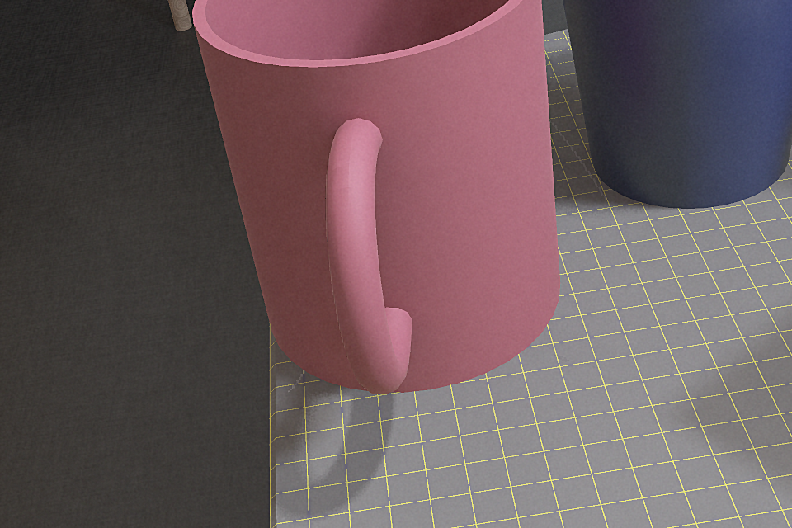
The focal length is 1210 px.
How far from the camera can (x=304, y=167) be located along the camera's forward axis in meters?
0.267

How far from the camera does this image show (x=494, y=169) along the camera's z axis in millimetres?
274

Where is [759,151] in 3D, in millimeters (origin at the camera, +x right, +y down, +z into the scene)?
(102, -32, 339)

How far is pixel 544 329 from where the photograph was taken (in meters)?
0.315

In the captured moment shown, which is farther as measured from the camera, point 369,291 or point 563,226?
point 563,226

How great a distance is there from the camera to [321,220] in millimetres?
275

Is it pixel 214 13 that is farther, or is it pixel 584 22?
pixel 584 22

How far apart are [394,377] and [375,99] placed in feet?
0.195

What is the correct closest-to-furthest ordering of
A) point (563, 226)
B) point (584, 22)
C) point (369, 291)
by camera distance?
point (369, 291), point (584, 22), point (563, 226)

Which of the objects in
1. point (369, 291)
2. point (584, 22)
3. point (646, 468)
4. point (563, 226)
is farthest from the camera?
point (563, 226)

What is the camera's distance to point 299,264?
288mm

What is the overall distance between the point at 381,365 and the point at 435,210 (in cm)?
4.1

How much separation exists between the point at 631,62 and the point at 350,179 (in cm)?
11.6

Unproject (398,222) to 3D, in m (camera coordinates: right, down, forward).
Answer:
(0.000, -0.009, 0.272)

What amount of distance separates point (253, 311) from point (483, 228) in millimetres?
1115

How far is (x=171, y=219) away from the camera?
1558mm

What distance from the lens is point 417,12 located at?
0.324 meters

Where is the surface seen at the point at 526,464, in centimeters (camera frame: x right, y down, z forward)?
(3.0, 4.6, 27.8)

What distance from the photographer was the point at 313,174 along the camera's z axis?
26.8 cm

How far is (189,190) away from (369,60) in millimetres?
1385

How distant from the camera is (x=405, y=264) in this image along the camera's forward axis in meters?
0.279

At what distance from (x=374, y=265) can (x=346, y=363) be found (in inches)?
2.63

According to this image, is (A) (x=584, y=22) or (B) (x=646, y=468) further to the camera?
(A) (x=584, y=22)
